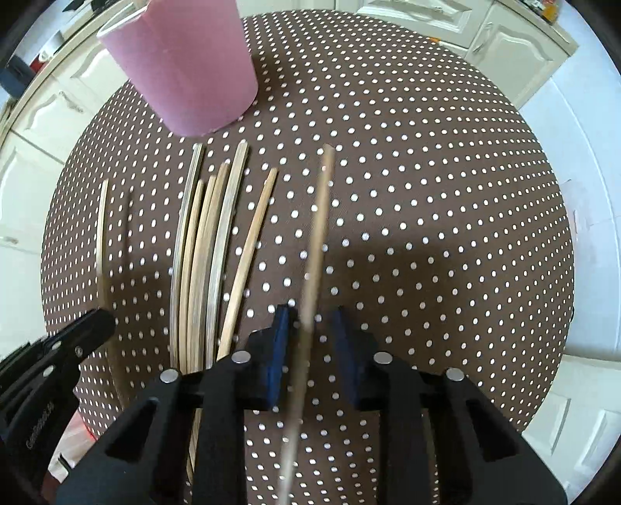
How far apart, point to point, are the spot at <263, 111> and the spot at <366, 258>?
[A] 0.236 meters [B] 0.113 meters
B
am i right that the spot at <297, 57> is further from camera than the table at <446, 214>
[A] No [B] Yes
B
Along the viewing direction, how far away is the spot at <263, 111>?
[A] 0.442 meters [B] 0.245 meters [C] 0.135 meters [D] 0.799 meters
C
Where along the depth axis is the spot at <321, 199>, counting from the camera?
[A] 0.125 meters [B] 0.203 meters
A
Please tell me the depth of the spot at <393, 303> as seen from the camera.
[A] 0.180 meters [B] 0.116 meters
B
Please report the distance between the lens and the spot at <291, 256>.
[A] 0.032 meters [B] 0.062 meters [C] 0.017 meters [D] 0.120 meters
D
